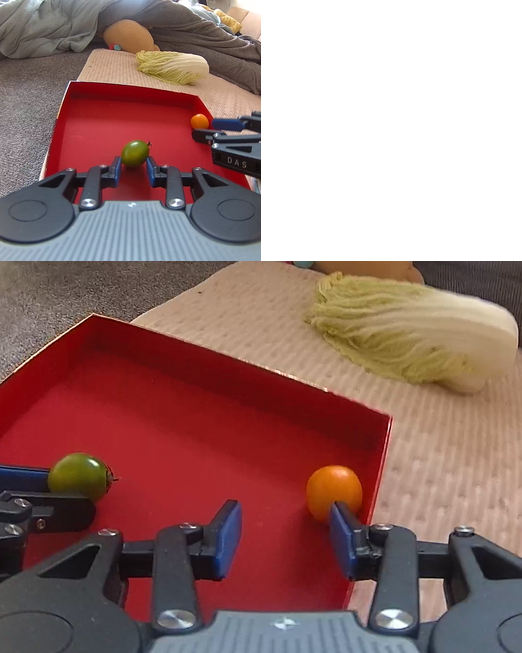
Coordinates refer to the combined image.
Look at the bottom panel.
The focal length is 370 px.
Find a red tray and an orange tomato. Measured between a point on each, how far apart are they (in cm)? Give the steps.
Red tray: at (187, 409), depth ≈ 24.4 cm
Orange tomato: at (334, 491), depth ≈ 18.5 cm
Difference in the image plane ≈ 10.1 cm
Depth difference = 24.4 - 18.5 = 5.9 cm
Total distance = √(difference in the image plane² + depth difference²) = √(10.1² + 5.9²) = 11.7 cm
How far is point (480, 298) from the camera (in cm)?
42.2
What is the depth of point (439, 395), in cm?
30.0
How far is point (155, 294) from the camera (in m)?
0.368
